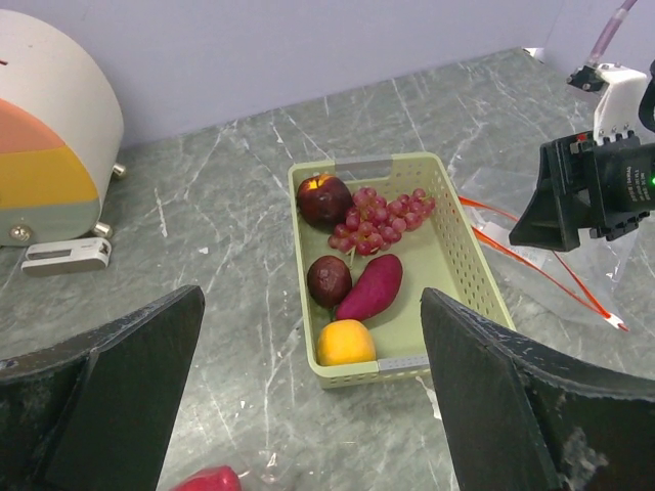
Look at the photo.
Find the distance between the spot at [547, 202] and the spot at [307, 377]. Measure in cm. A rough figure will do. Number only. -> 31
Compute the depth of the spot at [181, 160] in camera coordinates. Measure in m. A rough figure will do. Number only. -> 0.67
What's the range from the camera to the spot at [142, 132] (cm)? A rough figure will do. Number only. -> 68
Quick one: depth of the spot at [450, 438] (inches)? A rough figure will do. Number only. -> 5
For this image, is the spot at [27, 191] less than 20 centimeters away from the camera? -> No
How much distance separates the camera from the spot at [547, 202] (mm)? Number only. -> 370
